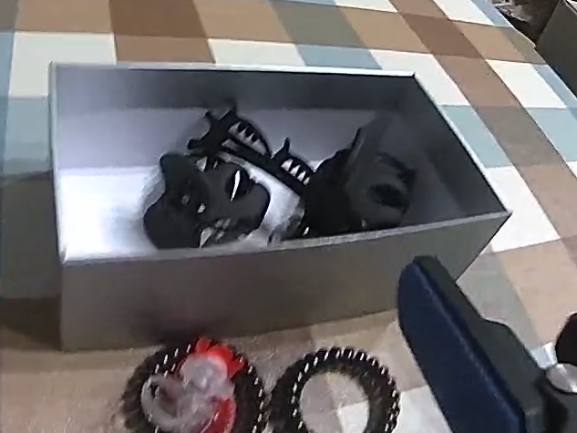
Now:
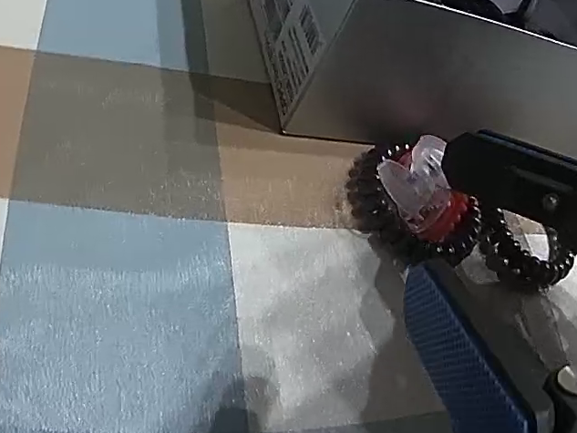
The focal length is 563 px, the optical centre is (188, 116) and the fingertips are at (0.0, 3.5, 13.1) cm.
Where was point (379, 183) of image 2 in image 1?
[143, 406]
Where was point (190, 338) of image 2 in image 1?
out of view
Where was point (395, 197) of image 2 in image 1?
[158, 419]
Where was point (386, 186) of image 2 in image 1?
[149, 410]
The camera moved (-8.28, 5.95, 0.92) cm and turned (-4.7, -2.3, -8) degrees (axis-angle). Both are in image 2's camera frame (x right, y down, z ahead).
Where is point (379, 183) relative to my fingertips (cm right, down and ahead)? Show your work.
Match in image 1: (143, 406)
Lens distortion: large, but it mostly cancels out here
With the camera's turn undone = (143, 406) rotated by (4.7, 2.3, 8) degrees = (132, 342)
Parallax in x = 132 - 379 = -247 px
Pixels from centre = 132 - 188 = -56 px
Depth = (focal length * move right - pixels from centre * move ahead) / parallax = (563 * (-8.28) - (-56) * 0.92) / (-247) = (-4661.64 - (-51.52)) / (-247) = -4610.12 / (-247) = 18.7 cm
Right of the camera ~ 6.7 cm
Down from the camera ~ 2.3 cm
Offset = (right, down, depth) - fingertips = (6.7, 2.3, 18.7) - (0.0, 3.5, 13.1) = (6.7, -1.2, 5.6) cm
If I closed now, would that point be between the fingertips? no
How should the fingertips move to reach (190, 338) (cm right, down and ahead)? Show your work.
Match in image 1: out of view, so can't triangulate
Depth by eye ~ 13.6 cm
Right of the camera ~ 0.1 cm
Down from the camera ~ 5.7 cm
Offset = (right, down, depth) - fingertips = (0.1, 5.7, 13.6) - (0.0, 3.5, 13.1) = (0.1, 2.2, 0.5) cm
If I closed now, would that point be between the fingertips? no
